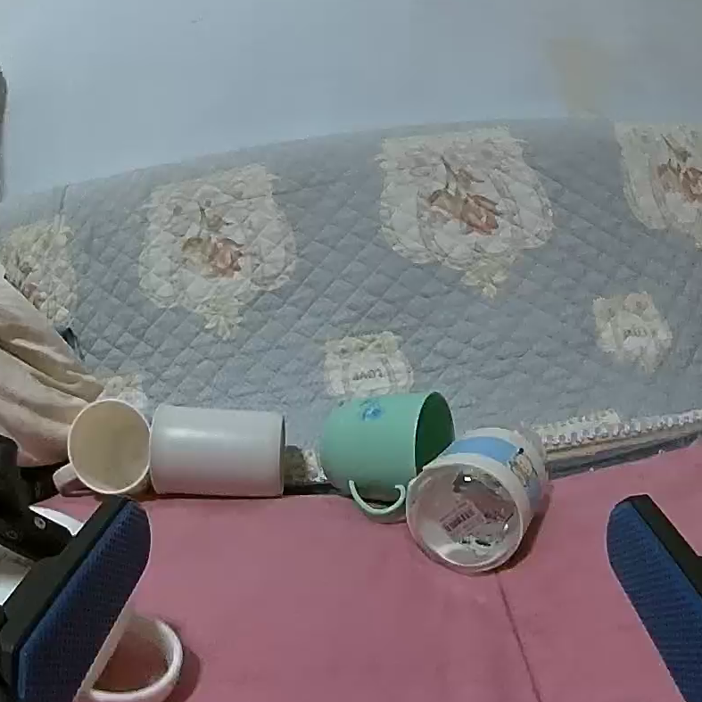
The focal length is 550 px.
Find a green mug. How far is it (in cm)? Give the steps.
Location: (378, 444)
Opposite edges: (349, 492), (413, 393)
Apparent span = √((413 - 349)² + (492 - 393)²) = 118 px
Real span ≈ 9.2 cm
Depth = focal length · real span / apparent span = 550 · 9.2 / 118 = 42.9 cm
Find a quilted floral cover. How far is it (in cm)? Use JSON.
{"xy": [601, 287], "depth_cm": 56.9}
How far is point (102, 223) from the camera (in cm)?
62.2
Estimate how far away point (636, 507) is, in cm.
10.1
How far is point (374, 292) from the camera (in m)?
0.587
